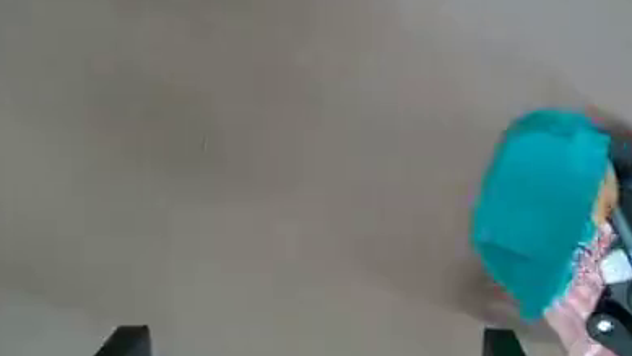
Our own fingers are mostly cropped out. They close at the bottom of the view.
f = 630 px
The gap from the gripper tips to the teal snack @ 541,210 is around 11.2 cm.
